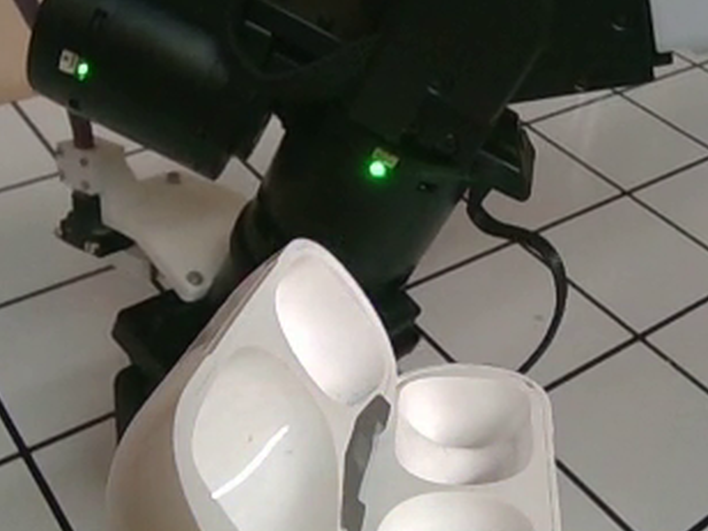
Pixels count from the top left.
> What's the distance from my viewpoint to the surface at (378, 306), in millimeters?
286 millimetres
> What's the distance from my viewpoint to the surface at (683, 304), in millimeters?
511 millimetres
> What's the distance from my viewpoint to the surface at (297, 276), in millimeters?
106 millimetres
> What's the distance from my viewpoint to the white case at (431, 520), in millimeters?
84 millimetres
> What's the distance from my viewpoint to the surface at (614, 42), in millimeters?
207 millimetres
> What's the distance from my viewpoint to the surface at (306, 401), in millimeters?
90 millimetres
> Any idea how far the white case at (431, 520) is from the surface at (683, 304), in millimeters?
464 millimetres
